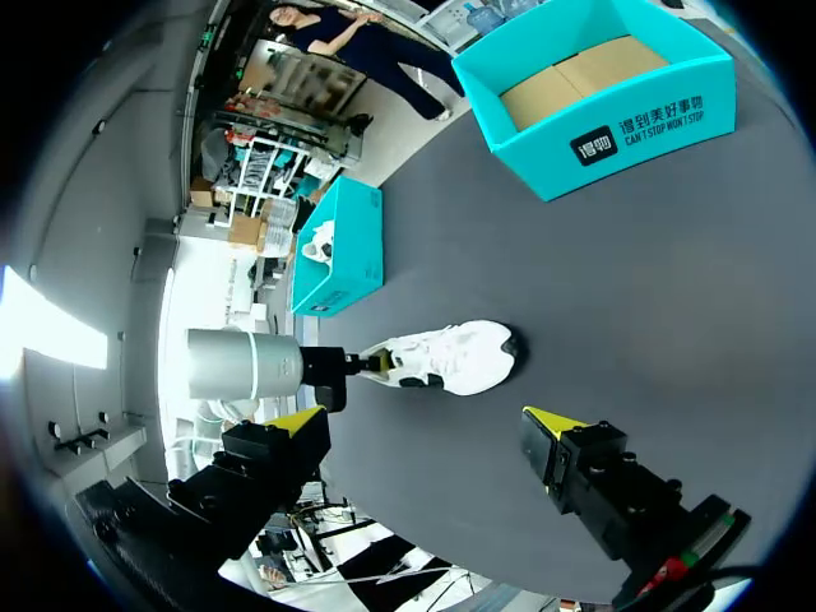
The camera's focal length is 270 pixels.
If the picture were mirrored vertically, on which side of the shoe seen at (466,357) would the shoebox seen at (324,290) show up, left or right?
Left.
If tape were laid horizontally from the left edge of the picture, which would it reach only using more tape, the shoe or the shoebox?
The shoe.
